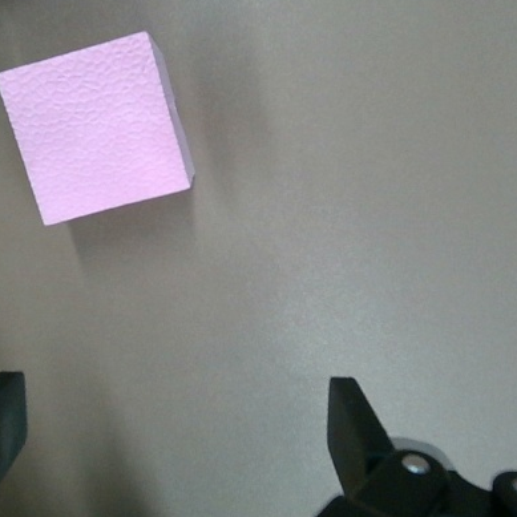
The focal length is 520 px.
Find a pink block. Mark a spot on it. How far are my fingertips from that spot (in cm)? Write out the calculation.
Where the fingertips would meet: pixel (177, 403), depth ≈ 16.4 cm
Pink block: pixel (92, 110), depth ≈ 19.1 cm
Forward = object depth − fingertip depth = 19.1 − 16.4 = 2.7 cm
Right of the fingertips ≈ -3.3 cm
Down from the fingertips ≈ -9.9 cm
Distance = √(forward² + right² + down²) = √(2.7² + (-3.3)² + (-9.9)²) = 10.8 cm
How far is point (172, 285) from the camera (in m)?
0.267
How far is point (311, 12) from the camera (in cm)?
24.2
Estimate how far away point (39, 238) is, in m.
0.263
